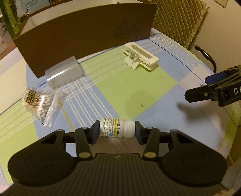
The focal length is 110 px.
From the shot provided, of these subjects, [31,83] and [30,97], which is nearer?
[30,97]

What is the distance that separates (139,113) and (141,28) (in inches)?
9.00

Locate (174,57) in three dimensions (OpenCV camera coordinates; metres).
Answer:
(0.159, -0.108, 0.270)

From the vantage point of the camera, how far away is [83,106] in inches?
7.48

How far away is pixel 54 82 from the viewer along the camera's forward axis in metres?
0.200

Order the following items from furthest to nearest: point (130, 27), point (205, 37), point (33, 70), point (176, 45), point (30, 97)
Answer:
point (205, 37)
point (176, 45)
point (130, 27)
point (33, 70)
point (30, 97)

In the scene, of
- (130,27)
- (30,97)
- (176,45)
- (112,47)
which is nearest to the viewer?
(30,97)

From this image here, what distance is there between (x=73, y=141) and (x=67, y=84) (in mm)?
154

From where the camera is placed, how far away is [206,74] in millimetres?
243

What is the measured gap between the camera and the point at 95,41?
0.766ft

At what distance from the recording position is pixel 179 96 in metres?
0.203

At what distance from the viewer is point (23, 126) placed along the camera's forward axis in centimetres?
16.0

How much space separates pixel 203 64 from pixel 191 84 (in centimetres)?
12.8

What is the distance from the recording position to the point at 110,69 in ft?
0.775

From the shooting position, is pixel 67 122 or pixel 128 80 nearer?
pixel 67 122

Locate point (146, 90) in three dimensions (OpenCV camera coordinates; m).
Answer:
(0.056, -0.010, 0.210)

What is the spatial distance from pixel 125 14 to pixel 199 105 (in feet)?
0.846

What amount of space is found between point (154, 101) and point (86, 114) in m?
0.121

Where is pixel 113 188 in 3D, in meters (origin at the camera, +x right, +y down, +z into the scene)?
(-0.002, 0.040, 0.037)

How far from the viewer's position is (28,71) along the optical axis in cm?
23.1

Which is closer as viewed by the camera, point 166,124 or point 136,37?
point 166,124

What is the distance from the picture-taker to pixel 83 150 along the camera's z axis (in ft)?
0.214

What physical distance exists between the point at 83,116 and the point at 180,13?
2.644 feet
